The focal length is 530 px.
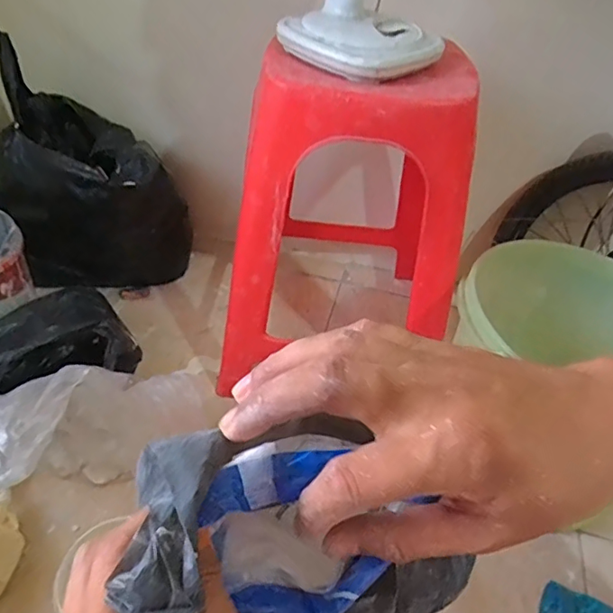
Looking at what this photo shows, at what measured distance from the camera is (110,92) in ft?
3.255

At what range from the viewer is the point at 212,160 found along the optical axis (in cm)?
103.9

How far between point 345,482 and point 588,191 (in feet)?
2.568

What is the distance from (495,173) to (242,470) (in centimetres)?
116.2

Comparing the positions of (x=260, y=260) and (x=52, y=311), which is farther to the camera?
(x=52, y=311)

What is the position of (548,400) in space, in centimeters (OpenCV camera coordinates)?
(9.9, 3.9, 21.5)

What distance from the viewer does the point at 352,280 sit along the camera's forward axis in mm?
1037

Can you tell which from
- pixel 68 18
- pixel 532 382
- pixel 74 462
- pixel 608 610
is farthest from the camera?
pixel 68 18

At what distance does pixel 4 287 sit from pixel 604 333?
0.858m

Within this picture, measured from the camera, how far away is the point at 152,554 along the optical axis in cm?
16.6

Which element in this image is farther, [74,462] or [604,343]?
[604,343]

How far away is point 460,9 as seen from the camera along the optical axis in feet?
3.057

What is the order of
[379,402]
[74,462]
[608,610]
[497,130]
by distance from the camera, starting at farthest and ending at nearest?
[497,130] → [74,462] → [608,610] → [379,402]

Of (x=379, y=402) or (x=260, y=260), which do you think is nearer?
(x=379, y=402)

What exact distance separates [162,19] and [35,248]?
1.468 feet

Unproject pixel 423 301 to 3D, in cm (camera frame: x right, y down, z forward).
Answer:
(14.5, -0.6, 65.8)

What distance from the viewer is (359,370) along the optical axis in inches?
7.80

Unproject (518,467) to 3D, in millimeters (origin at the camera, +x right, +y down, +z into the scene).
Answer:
(77, 58, 190)

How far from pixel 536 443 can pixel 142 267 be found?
0.848 meters

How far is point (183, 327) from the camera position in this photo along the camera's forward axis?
912 millimetres

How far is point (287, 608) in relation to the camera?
0.210 meters

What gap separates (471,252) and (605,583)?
0.567 metres

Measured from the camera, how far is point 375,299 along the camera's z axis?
98.8 centimetres
